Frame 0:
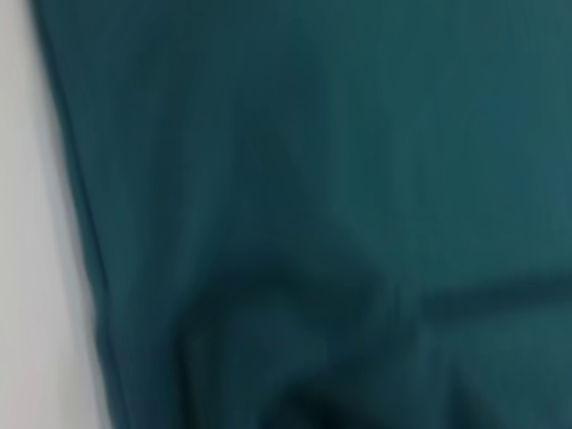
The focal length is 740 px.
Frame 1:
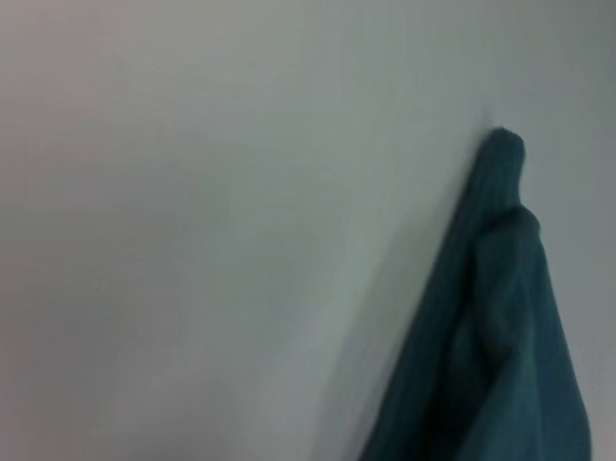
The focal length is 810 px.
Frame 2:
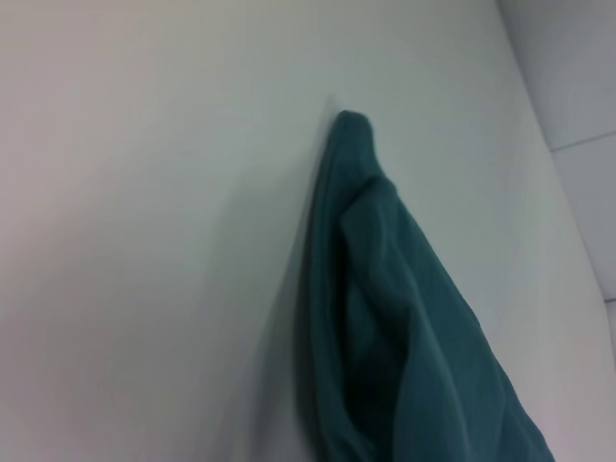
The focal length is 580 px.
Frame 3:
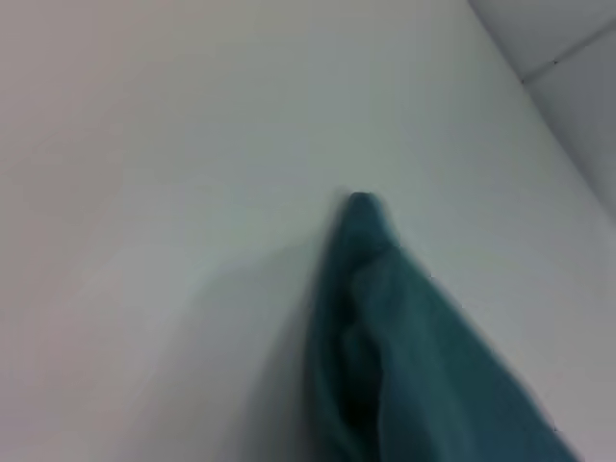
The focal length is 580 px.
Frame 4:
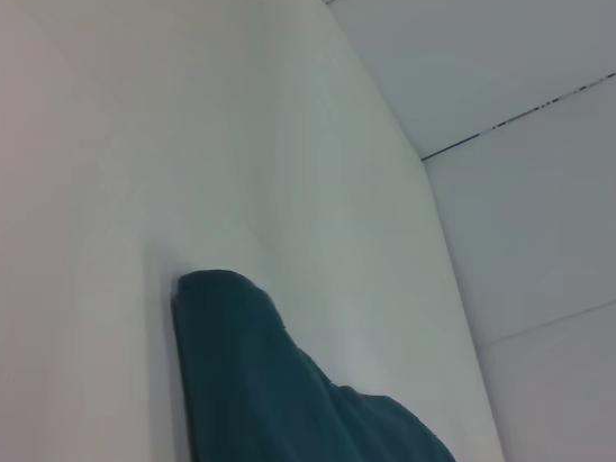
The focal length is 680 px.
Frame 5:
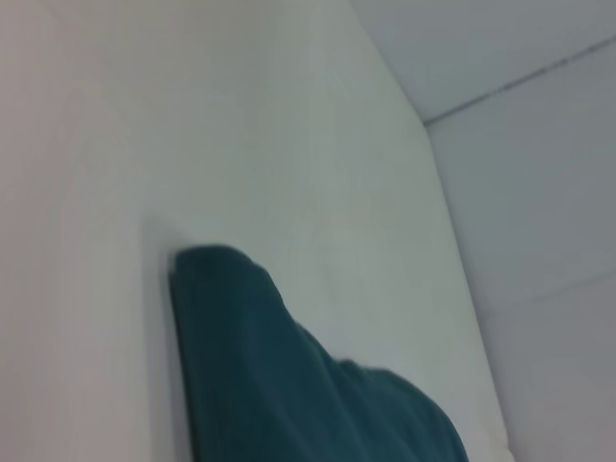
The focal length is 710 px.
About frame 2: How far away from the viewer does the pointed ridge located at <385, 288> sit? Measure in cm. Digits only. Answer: 24.0
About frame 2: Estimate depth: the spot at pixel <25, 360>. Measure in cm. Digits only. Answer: 12.8
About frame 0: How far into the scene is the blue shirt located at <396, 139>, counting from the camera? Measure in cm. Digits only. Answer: 32.9
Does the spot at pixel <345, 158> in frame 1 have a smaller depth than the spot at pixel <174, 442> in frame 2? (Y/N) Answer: N.
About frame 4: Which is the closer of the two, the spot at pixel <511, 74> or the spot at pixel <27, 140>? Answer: spot at pixel <27, 140>
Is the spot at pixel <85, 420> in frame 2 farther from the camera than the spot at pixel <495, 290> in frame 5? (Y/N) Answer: N.
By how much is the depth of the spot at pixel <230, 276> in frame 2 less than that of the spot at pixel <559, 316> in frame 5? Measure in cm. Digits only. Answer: 74.8
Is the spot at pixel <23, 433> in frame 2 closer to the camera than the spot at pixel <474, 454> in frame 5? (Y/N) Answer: Y.
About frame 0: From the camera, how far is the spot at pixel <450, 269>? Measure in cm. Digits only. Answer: 32.9
